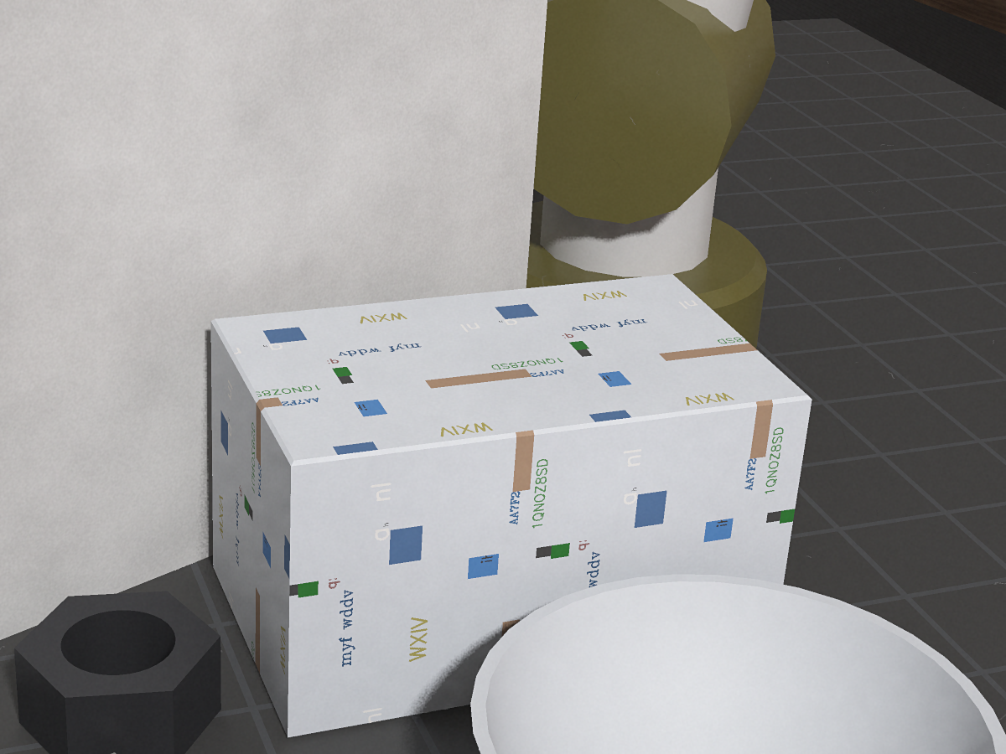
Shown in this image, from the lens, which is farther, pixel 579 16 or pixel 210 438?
pixel 579 16

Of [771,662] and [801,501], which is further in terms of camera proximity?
[801,501]

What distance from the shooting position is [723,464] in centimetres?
41.8

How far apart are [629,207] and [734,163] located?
0.24m

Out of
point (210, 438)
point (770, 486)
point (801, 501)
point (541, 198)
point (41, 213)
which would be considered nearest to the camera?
point (41, 213)

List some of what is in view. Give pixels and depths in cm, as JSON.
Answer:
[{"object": "nut", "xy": [123, 702], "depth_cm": 38.7}]

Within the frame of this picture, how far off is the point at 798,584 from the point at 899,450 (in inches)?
3.46

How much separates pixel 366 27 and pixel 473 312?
7.4 centimetres

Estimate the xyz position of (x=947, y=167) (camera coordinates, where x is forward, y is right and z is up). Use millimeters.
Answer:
(784, 190, 90)

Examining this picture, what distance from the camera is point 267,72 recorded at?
1.405ft

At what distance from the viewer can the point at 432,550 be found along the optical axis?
39.9cm

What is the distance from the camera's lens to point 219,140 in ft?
1.40

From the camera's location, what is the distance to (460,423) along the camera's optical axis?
0.40 meters

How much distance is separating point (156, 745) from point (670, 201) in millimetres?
231

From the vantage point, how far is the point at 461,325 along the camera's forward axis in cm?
44.1

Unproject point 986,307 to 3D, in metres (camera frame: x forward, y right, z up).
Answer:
(0.651, 0.172, 0.025)

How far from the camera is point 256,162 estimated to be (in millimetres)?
436

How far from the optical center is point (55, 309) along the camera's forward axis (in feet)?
1.35
